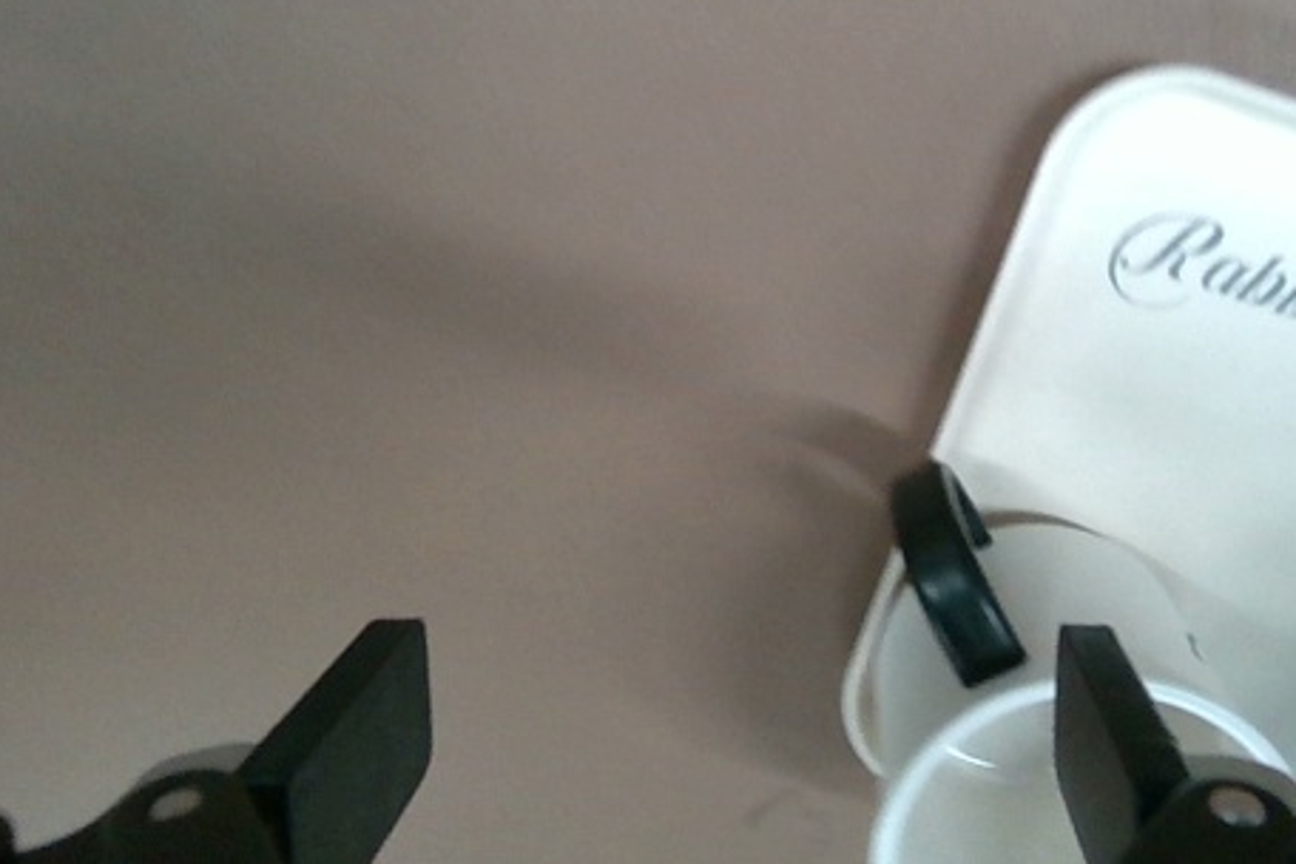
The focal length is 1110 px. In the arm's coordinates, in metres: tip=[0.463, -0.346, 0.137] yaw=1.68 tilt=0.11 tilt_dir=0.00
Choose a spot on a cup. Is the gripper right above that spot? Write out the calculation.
Cup: at (1033, 845)
Going straight down, the gripper lands at: (778, 404)
Gap right in the picture ≈ 0.058 m
Gap up in the picture ≈ -0.081 m
Picture right, in the arm's axes = (cos(yaw), sin(yaw)) = (cos(1.68), sin(1.68)) = (-0.109, 0.994)
Picture up, in the arm's axes = (-sin(yaw), cos(yaw)) = (-0.994, -0.109)
Move = gap right × picture right + gap up × picture up = 0.058 × (-0.109, 0.994) + (-0.081) × (-0.994, -0.109) = (0.074, 0.066) m
New position = tip + move = (0.463, -0.346) + (0.074, 0.066) = (0.537, -0.280) m
Distance to move = √(0.074² + 0.066²) = 0.099 m
Lined up (within 0.02 m)? 0.099 ≥ 0.02, so no
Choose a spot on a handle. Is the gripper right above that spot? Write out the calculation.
Handle: at (950, 569)
Going straight down, the gripper lands at: (778, 404)
Gap right in the picture ≈ 0.039 m
Gap up in the picture ≈ -0.015 m
Picture right, in the arm's axes = (cos(yaw), sin(yaw)) = (cos(1.68), sin(1.68)) = (-0.109, 0.994)
Picture up, in the arm's axes = (-sin(yaw), cos(yaw)) = (-0.994, -0.109)
Move = gap right × picture right + gap up × picture up = 0.039 × (-0.109, 0.994) + (-0.015) × (-0.994, -0.109) = (0.011, 0.040) m
New position = tip + move = (0.463, -0.346) + (0.011, 0.040) = (0.474, -0.306) m
Distance to move = √(0.011² + 0.040²) = 0.041 m
Lined up (within 0.02 m)? 0.041 ≥ 0.02, so no
